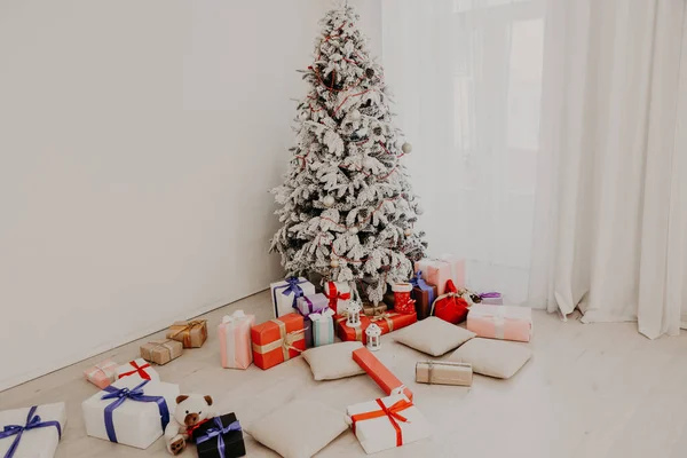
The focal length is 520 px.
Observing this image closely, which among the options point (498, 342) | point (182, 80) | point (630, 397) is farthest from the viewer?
point (182, 80)

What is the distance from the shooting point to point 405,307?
305cm

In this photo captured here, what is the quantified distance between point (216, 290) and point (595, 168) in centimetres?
243

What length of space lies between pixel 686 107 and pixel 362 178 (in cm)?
168

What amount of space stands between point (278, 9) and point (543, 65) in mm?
1762

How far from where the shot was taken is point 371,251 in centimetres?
306

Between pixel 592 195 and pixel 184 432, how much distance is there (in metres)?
2.47

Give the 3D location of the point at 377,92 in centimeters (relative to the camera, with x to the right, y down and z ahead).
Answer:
(20, -79, 303)

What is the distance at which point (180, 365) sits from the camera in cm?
271

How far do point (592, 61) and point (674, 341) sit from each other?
5.09 ft

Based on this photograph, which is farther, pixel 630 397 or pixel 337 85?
pixel 337 85

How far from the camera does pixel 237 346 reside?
103 inches

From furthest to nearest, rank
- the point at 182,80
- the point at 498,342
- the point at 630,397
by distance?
the point at 182,80, the point at 498,342, the point at 630,397

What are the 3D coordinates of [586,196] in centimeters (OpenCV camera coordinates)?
(141, -19, 302)

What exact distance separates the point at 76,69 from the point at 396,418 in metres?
2.28

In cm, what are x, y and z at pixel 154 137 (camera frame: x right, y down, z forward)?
(-109, -52, 300)

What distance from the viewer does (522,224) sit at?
338 centimetres

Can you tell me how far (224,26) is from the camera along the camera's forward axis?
3.26 m

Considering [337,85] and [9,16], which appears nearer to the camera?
[9,16]

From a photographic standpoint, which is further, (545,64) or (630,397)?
(545,64)

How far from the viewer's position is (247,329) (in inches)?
103

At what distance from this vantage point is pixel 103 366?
257 cm

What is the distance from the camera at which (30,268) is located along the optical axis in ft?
8.48
